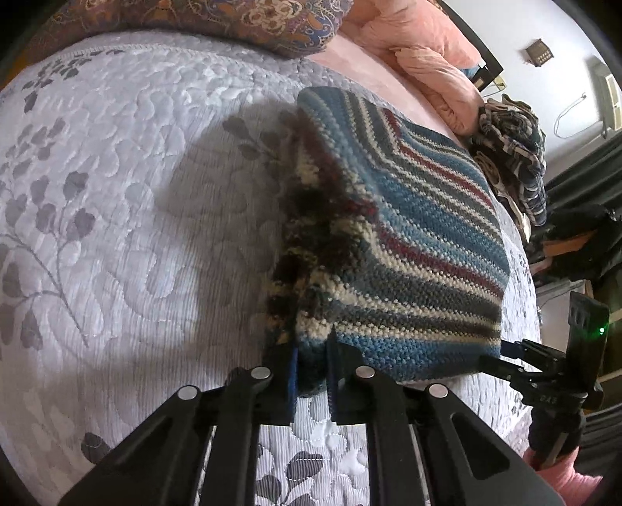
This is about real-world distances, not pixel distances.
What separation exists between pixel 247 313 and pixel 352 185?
0.090 m

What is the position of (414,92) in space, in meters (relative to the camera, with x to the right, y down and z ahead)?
(0.336, -0.557, 0.570)

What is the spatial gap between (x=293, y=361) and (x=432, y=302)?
0.098 metres

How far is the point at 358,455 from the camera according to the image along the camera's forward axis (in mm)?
127

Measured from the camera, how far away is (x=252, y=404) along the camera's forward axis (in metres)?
0.061

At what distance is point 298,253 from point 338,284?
0.046 metres

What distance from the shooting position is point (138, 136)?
0.126 m

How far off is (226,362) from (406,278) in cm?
10.9

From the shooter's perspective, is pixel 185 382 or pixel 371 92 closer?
pixel 185 382

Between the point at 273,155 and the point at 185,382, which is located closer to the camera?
the point at 185,382

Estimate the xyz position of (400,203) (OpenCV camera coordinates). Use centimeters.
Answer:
(5.6, -3.8, 13.8)

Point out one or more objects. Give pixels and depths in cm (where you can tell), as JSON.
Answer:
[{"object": "quilted bed cover", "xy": [116, 194], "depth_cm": 10.9}, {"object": "paisley pillow", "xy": [218, 23]}, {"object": "striped knit garment", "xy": [408, 233], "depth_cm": 13.3}]

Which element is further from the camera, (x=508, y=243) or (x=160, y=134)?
(x=508, y=243)

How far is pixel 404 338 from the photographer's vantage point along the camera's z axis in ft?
0.412

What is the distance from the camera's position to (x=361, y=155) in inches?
5.26

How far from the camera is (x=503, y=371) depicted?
0.155 metres

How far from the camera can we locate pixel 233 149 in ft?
0.549

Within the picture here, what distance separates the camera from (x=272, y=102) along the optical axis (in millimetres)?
206
